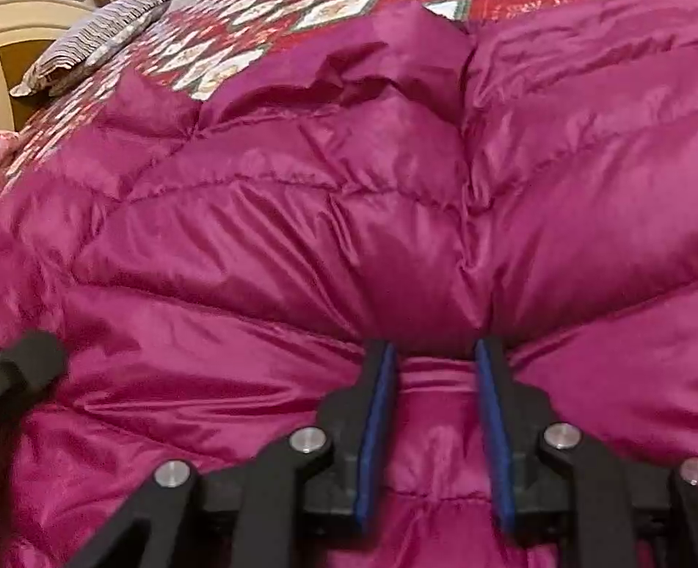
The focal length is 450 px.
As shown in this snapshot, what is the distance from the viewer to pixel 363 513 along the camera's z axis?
0.227 ft

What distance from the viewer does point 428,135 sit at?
129 millimetres

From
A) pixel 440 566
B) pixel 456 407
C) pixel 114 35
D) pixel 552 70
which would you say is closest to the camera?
pixel 440 566

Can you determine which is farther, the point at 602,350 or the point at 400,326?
the point at 400,326

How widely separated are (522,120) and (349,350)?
0.270 feet

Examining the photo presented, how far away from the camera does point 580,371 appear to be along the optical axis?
9.1 centimetres

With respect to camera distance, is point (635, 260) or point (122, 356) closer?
point (635, 260)

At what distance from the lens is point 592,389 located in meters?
0.086

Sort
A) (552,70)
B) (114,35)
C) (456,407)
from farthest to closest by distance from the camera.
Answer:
(114,35) → (552,70) → (456,407)

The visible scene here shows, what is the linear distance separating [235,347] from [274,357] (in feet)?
0.037

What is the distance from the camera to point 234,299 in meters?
0.122

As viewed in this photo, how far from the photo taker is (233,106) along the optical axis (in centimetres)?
16.9

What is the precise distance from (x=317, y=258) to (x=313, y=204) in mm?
15

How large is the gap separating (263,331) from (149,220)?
0.190 feet

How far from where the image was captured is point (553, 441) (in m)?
0.072

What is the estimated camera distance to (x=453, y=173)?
123 mm

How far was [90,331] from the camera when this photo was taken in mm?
129

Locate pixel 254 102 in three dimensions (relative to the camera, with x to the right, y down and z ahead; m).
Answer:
(-0.040, -0.070, 0.166)

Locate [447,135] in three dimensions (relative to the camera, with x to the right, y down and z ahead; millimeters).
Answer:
(30, -46, 133)

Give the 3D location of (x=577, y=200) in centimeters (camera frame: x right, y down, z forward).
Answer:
(5.5, -2.0, 9.7)

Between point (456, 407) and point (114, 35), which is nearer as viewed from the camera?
point (456, 407)

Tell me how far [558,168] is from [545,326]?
0.135ft

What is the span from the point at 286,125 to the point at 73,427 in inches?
4.82
